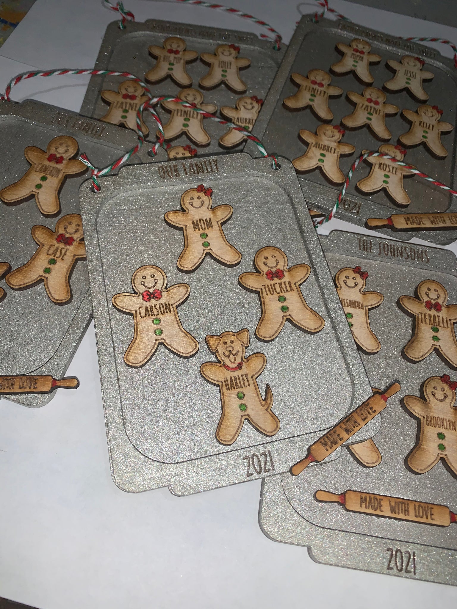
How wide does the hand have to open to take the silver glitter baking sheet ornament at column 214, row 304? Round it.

~8cm

